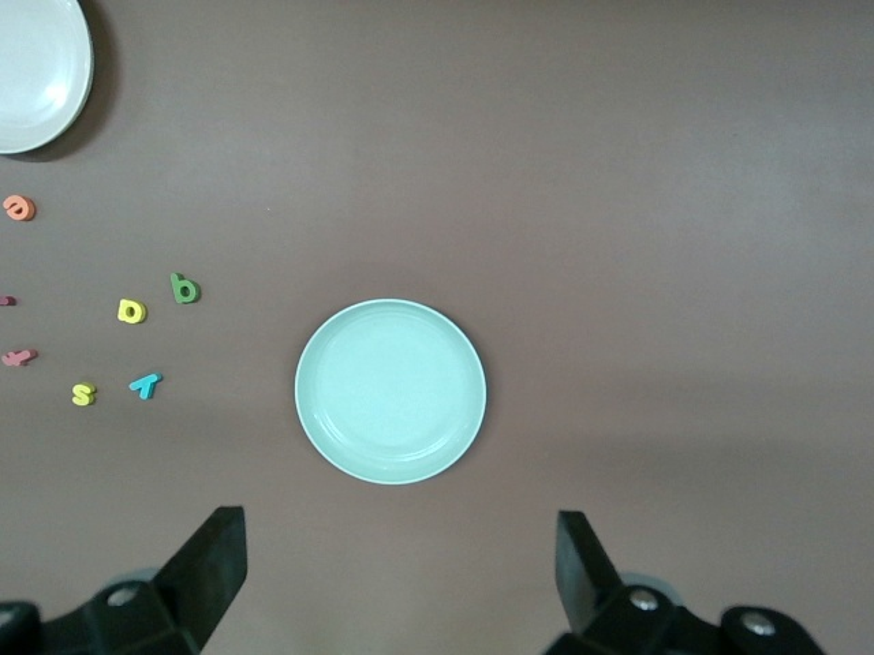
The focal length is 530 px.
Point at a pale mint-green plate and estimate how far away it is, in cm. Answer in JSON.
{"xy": [389, 382], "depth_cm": 56.7}
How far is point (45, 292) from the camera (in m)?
0.574
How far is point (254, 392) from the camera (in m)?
0.581
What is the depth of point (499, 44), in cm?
51.1
